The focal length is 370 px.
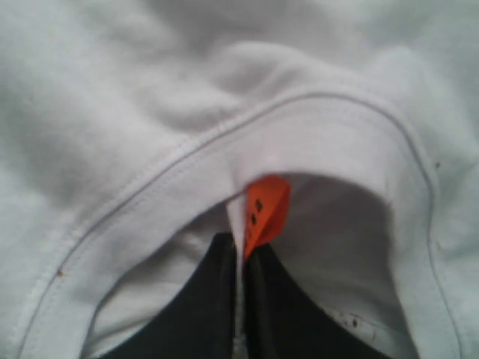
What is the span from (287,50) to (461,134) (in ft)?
0.218

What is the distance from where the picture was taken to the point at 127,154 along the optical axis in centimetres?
11.2

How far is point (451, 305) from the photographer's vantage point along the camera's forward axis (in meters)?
0.131

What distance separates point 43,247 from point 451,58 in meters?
0.145

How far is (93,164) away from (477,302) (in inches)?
5.53

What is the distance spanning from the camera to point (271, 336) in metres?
0.065

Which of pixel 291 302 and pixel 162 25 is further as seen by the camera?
pixel 162 25

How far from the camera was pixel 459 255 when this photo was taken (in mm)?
133

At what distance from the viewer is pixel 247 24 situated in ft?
0.366

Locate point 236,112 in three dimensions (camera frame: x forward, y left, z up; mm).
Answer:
(115, 1, 16)

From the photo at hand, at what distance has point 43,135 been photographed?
0.111 meters

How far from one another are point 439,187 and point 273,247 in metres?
0.061

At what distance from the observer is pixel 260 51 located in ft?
0.371

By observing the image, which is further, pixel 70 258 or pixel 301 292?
pixel 70 258

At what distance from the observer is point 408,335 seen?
13.0 centimetres

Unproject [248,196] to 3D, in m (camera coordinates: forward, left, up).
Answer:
(0.114, -0.003, -0.011)
